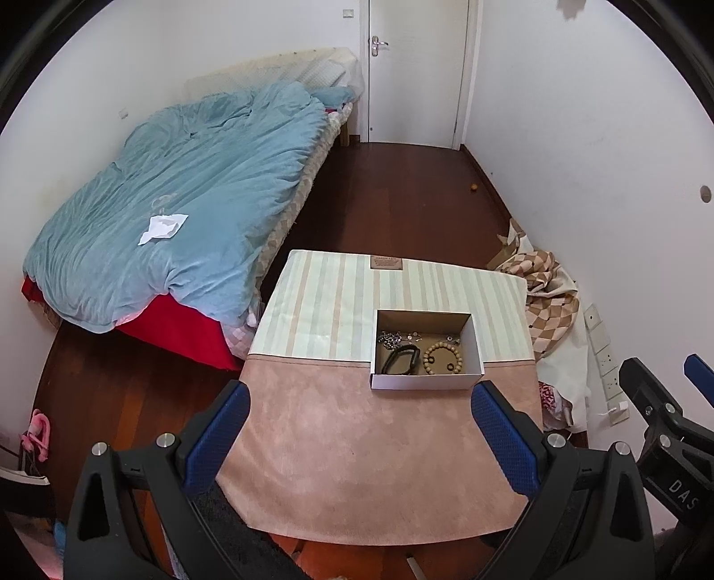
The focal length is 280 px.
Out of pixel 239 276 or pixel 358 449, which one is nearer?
pixel 358 449

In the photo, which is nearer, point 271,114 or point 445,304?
point 445,304

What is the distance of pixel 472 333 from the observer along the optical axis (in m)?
0.45

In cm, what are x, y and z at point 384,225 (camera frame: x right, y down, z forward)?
(14.1, -41.6, 144.7)

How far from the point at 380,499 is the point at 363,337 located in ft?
0.97

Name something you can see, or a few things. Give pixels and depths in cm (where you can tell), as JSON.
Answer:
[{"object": "black band", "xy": [399, 358]}, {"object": "box", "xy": [426, 379], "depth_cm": 40.6}, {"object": "bead bracelet", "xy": [441, 354]}]

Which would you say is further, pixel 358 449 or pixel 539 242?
pixel 539 242

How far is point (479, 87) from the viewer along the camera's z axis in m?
1.55

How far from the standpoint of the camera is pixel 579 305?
739 millimetres

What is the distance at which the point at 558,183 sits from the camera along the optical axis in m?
0.90

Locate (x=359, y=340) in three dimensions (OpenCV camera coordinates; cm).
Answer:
(0.0, 7.1, 51.6)

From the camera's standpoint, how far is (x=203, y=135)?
119.2 cm

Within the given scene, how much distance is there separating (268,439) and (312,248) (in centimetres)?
106.6

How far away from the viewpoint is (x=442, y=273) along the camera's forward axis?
0.62 metres

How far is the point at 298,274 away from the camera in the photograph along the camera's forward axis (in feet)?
2.02

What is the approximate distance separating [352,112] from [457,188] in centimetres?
118.3

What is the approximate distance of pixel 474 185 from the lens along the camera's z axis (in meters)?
1.72

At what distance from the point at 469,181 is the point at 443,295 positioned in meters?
1.67
